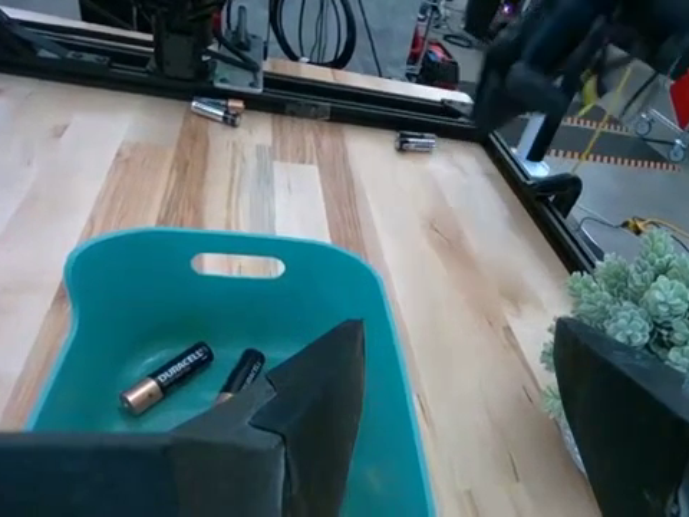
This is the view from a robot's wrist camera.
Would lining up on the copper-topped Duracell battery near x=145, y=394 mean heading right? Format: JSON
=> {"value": false}
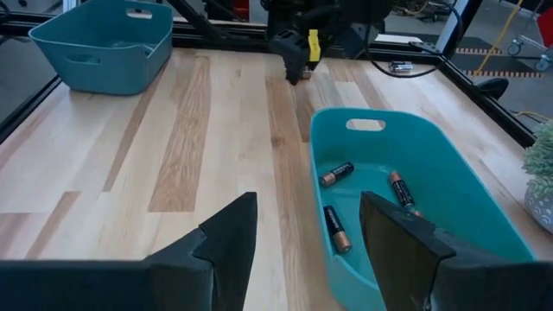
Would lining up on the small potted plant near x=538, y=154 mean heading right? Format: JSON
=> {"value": true}
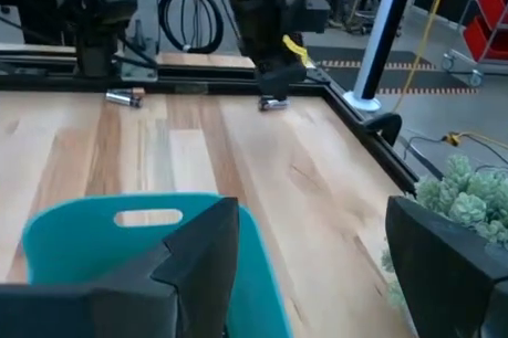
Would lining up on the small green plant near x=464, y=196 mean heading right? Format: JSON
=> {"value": true}
